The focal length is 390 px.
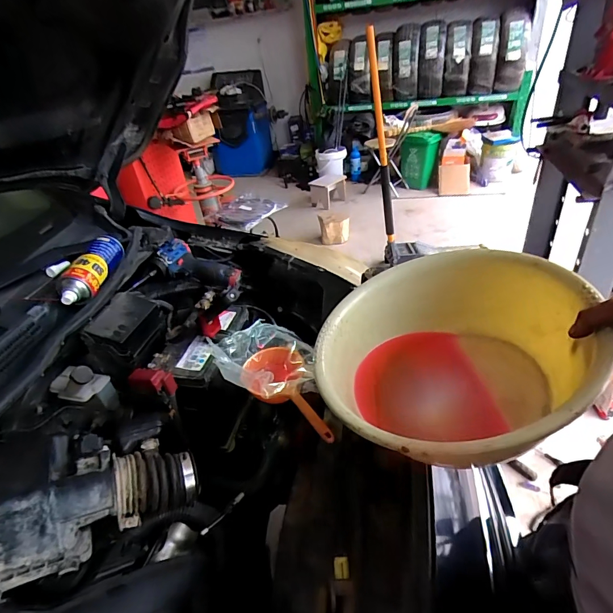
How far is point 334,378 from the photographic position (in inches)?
21.59

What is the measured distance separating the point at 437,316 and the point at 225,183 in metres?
2.020

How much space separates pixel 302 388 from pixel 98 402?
438 millimetres

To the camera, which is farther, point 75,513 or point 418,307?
point 418,307

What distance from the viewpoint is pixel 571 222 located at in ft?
5.799

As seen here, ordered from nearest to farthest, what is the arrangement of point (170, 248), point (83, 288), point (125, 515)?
point (125, 515) → point (83, 288) → point (170, 248)

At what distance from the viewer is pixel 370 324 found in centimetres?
66.5

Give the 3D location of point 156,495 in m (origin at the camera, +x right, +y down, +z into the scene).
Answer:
(-0.201, 0.253, 0.520)

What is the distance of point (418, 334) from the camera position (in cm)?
68.5

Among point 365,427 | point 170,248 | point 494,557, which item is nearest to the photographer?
point 365,427

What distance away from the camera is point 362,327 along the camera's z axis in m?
0.658

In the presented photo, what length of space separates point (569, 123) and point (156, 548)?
5.710ft

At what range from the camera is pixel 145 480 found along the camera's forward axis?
50.3 centimetres

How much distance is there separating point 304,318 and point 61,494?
60.8 centimetres

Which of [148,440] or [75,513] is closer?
[75,513]

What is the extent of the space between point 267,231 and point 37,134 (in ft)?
6.560

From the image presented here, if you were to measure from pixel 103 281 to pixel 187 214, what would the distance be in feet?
5.594

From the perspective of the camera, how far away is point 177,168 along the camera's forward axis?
246.1 centimetres

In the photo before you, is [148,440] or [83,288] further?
[83,288]

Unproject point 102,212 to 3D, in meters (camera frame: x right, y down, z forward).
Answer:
(-0.534, -0.246, 1.018)

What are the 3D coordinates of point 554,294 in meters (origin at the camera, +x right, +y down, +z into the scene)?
(0.344, -0.017, 0.539)

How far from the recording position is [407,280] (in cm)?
66.2

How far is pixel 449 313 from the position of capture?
2.173ft
